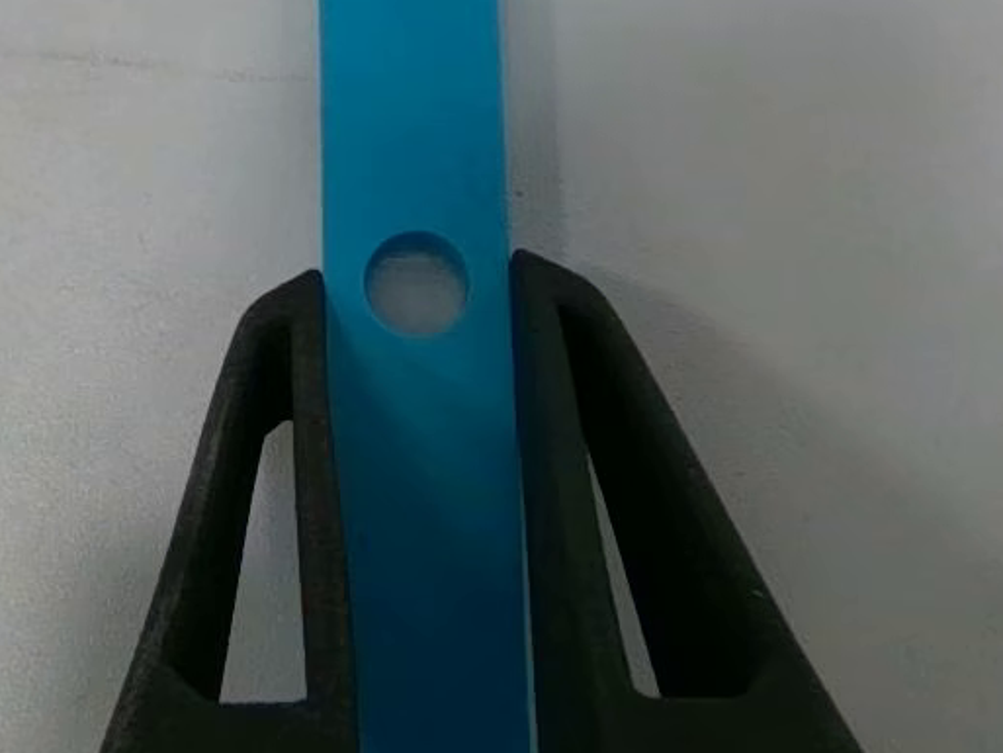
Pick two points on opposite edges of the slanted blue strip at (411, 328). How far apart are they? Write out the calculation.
Physical size: about 1.7 cm
Endpoints: (328, 332), (510, 324)
Size in pixels = sqrt((510 - 328)^2 + (332 - 324)^2) = 182 px
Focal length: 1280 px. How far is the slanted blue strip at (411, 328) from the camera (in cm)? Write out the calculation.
Distance = focal length * physical size / size in pixels = 1280 * 1.7 / 182 = 12.0 cm
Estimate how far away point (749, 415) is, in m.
0.12
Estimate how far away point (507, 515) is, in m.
0.12
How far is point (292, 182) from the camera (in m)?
0.13
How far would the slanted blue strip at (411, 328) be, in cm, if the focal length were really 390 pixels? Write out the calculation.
Distance = focal length * physical size / size in pixels = 390 * 1.7 / 182 = 3.6 cm
